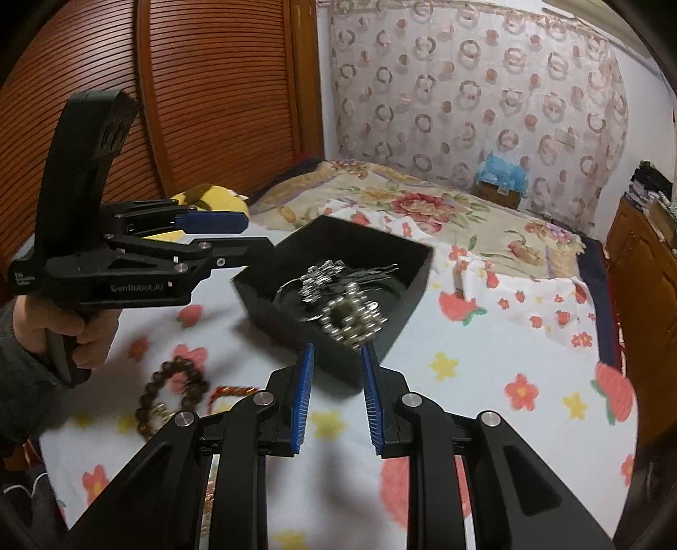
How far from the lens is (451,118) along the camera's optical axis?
56.93 inches

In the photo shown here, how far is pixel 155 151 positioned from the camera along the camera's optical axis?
0.62m

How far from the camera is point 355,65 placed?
151.1 cm

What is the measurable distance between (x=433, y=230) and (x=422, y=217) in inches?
4.14

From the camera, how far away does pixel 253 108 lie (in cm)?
87.6

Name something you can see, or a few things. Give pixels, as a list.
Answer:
- wooden bead bracelet [169,394]

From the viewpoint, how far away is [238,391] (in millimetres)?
187

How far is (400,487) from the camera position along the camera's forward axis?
0.13 meters

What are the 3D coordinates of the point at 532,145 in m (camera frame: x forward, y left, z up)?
(1.216, -1.338, 0.957)

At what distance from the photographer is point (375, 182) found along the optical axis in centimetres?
118.9

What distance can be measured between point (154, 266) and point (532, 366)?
0.28 m

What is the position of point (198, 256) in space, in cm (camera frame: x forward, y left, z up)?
(12.4, 7.3, 1.5)

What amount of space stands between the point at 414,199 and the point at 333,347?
106.9 centimetres

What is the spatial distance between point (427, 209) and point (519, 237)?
16.12 inches

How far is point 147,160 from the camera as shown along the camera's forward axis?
64.1cm

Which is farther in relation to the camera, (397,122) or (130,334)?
(397,122)

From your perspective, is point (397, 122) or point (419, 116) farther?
point (397, 122)

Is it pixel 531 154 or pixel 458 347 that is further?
pixel 531 154
